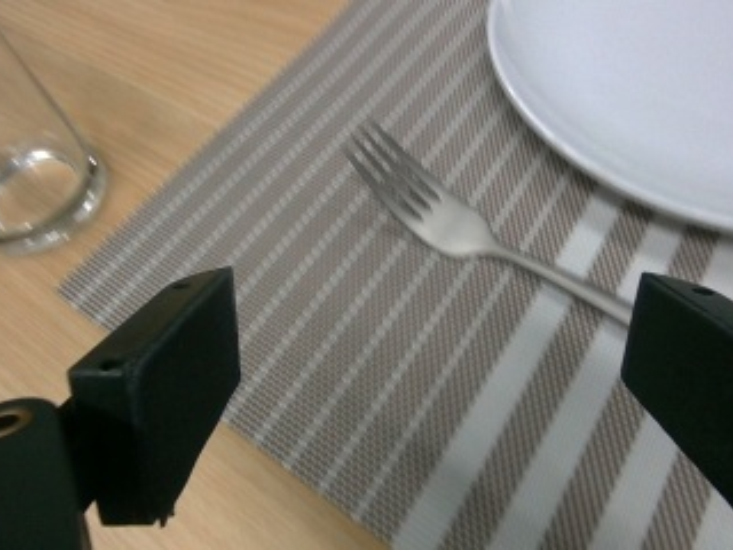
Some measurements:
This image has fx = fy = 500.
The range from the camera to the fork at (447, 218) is 18.4 centimeters.
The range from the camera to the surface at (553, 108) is 19.5 centimeters.
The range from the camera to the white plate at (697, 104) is 20.0 centimeters.
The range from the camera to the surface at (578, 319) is 16.3 centimeters.
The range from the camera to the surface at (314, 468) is 15.0 centimeters.
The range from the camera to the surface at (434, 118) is 21.3 centimeters.
